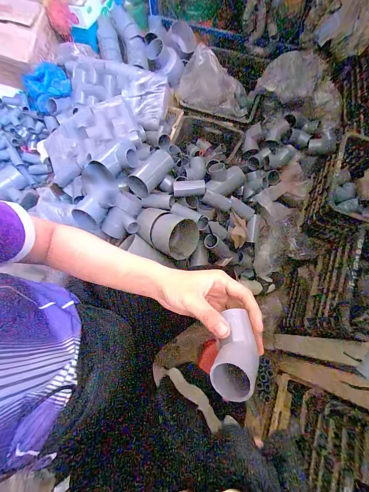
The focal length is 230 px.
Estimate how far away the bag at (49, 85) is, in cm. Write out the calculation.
Endpoints: (28, 102), (65, 73)
Actual size ≈ 22.9 cm
Size in pixels = √((65 - 28)² + (102 - 73)²) = 47 px
Distance = focal length · actual size / size in pixels = 230 · 22.9 / 47 = 112.1 cm
